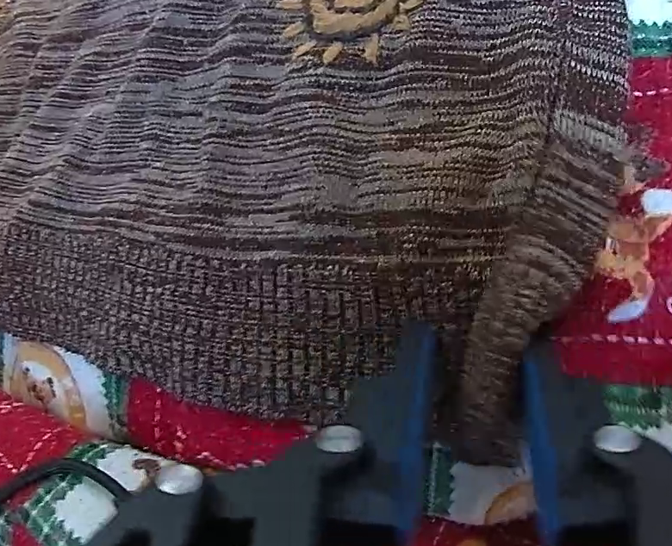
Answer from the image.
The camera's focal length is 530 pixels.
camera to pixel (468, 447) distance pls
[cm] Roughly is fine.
11 cm
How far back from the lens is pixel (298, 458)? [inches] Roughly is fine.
3 in
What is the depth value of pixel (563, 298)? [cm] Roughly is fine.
11 cm
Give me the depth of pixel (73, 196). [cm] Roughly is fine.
18 cm
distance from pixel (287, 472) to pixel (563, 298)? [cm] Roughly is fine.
7 cm
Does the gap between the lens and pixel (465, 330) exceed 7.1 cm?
Yes
